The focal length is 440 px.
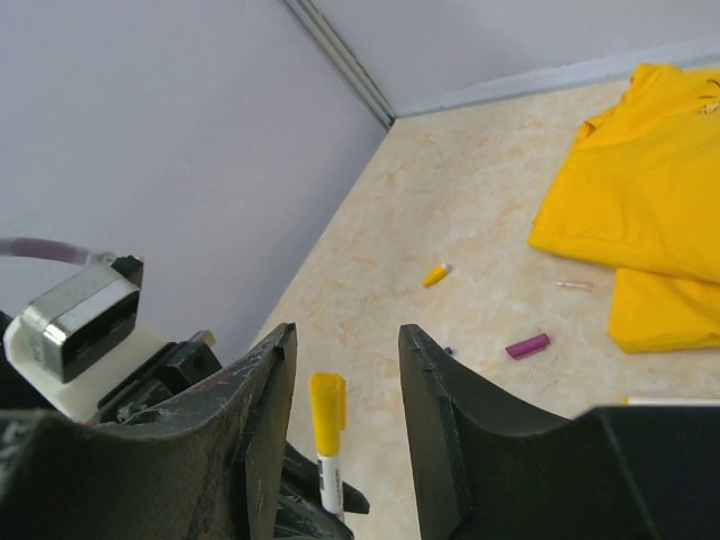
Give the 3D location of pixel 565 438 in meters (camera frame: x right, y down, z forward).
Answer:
(0.019, 0.015, 0.040)

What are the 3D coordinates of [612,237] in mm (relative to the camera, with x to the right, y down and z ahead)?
(233, -33, 403)

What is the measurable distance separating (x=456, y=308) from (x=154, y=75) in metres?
0.575

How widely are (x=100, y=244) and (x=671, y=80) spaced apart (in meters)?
0.767

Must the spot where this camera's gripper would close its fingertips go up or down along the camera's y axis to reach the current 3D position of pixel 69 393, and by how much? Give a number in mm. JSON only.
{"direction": "down", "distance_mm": 36}

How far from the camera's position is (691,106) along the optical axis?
0.433m

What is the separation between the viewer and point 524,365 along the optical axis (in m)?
0.430

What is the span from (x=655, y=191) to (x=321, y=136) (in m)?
0.624

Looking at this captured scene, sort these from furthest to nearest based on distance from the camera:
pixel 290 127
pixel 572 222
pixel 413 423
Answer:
pixel 290 127 → pixel 572 222 → pixel 413 423

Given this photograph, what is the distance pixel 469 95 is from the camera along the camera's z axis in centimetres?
77.5

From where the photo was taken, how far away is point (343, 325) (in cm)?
64.0

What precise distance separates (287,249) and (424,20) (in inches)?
18.14

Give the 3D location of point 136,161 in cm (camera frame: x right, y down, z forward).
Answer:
(-34.6, -17.4, 67.8)

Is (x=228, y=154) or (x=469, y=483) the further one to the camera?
(x=228, y=154)

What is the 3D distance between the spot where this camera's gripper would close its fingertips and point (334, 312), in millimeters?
524

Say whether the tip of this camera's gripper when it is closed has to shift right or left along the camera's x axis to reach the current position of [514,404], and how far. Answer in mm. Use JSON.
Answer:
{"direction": "right", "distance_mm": 32}

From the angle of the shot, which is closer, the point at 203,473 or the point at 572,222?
the point at 203,473

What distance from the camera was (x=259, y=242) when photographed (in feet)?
2.687

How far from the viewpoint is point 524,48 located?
25.62 inches

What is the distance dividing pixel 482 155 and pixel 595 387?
390 mm

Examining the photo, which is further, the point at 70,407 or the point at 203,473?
the point at 70,407

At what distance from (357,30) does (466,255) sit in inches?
19.97

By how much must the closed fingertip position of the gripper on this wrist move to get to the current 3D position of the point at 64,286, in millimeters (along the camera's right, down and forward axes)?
(-125, -15, 41)

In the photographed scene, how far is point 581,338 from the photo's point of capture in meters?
0.410

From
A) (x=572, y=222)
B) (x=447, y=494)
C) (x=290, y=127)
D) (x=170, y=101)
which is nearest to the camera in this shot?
(x=447, y=494)

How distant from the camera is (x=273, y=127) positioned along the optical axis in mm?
806

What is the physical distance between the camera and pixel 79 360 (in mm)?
197
